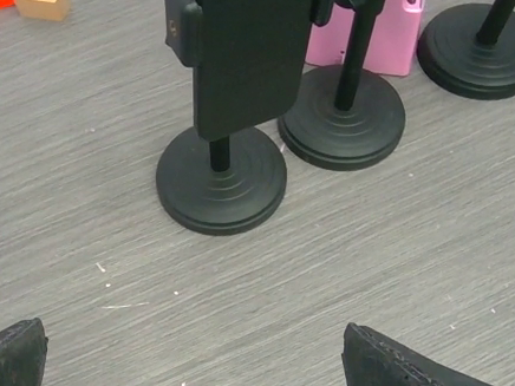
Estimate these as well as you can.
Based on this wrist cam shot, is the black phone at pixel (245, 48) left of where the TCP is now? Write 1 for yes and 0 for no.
0

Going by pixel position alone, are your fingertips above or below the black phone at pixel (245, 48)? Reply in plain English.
The fingertips appear below the black phone at pixel (245, 48) in the image.

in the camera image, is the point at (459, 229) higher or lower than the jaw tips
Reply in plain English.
The point at (459, 229) is higher in the camera image.

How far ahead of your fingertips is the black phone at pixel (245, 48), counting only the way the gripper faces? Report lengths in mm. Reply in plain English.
Roughly 182 millimetres ahead of the tips.

